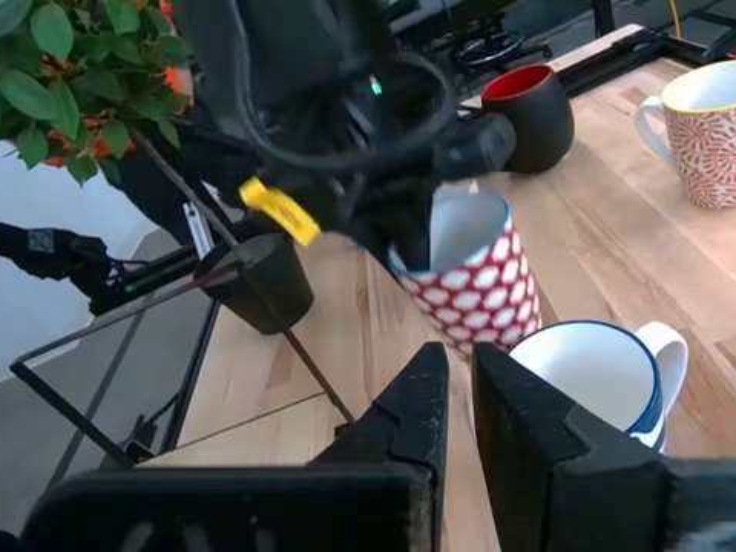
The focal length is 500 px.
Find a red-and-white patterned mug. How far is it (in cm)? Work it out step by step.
Position in the image: (732, 174)
Endpoints: (707, 66), (707, 207)
Apparent size = 207 - 66 = 141 px
True size ≈ 12.4 cm
Distance = focal length * true size / apparent size = 500 * 12.4 / 141 = 44.0 cm
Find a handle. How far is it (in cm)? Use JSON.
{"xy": [660, 338], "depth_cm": 26.9}
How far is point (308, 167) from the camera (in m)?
0.239
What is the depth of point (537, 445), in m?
0.065
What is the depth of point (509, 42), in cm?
330.2
